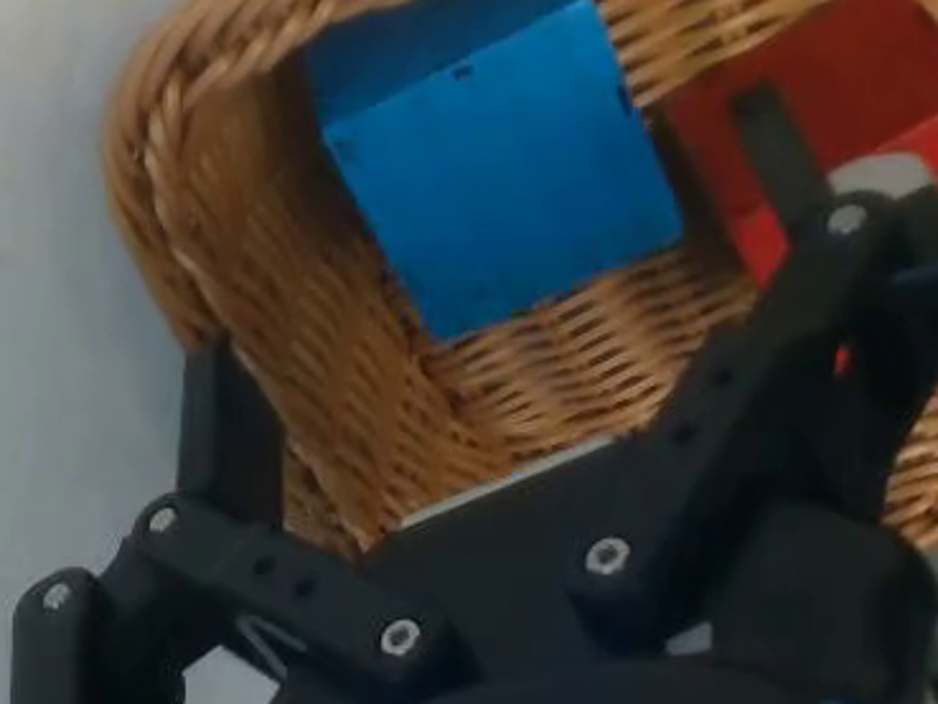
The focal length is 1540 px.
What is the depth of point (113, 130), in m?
0.259
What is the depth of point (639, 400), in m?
0.369
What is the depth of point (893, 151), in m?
0.270
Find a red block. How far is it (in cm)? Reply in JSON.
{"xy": [868, 74], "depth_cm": 28.3}
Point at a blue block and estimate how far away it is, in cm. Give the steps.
Location: (484, 133)
Endpoints: (358, 199), (625, 86)
Apparent size = √((625 - 358)² + (199 - 86)²) = 290 px
Physical size ≈ 4.8 cm
Depth = focal length · physical size / apparent size = 1540 · 4.8 / 290 = 25.5 cm
